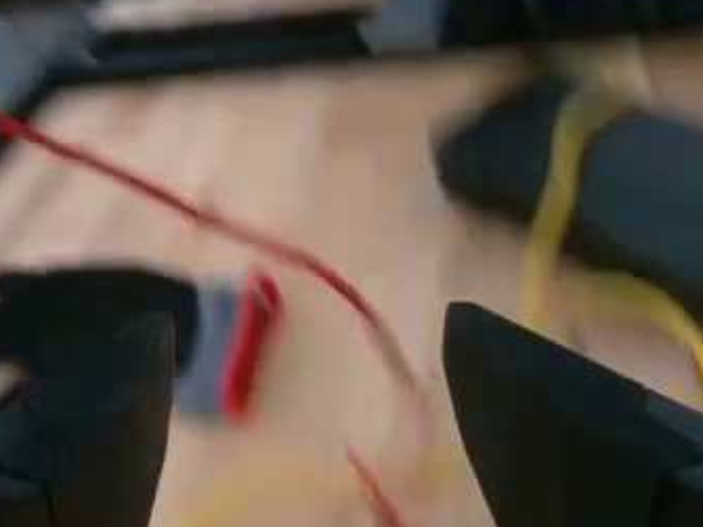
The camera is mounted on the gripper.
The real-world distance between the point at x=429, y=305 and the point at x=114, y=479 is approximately 27.0 cm.
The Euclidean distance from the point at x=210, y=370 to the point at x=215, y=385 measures 0.8 cm.
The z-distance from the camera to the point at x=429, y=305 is 33.6 cm.
